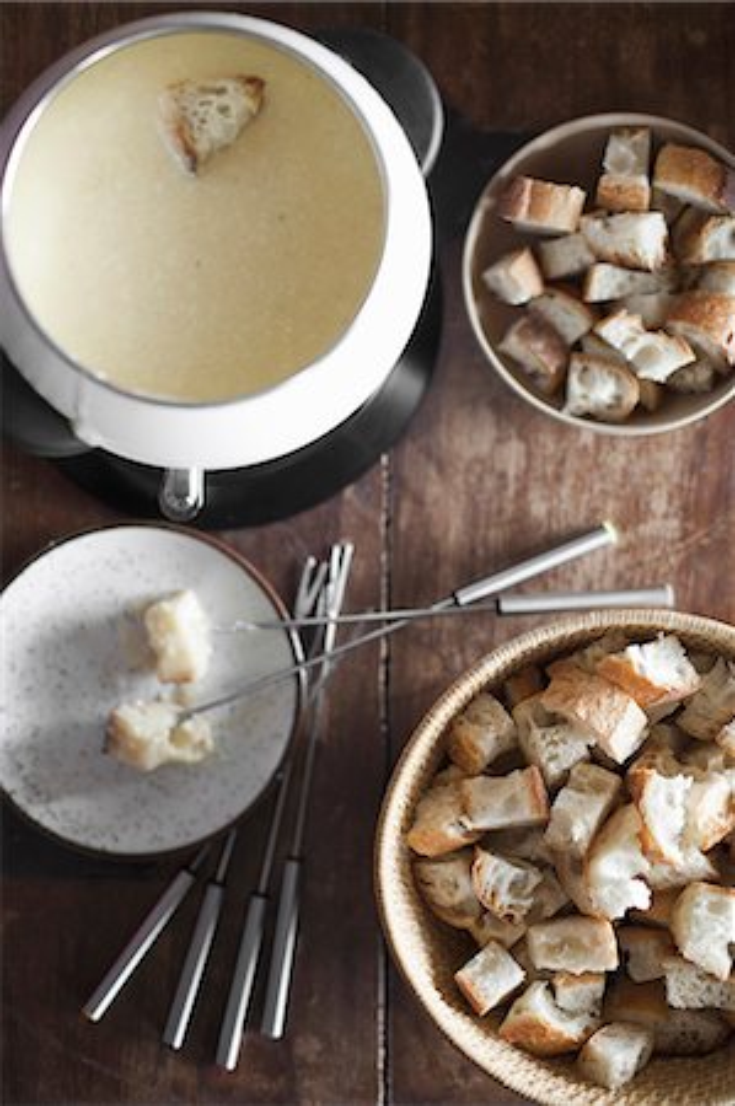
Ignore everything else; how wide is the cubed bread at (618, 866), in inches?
Somewhere near 1.2 in.
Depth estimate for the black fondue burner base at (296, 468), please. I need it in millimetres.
Approximately 1466 mm.
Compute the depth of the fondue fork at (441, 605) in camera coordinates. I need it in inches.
The fondue fork at (441, 605) sits about 57.5 in away.
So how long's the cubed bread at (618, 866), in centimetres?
5.3 cm, roughly.
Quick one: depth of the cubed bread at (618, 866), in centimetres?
Approximately 135.9 cm.
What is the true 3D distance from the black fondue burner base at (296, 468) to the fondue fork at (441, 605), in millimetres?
~103 mm
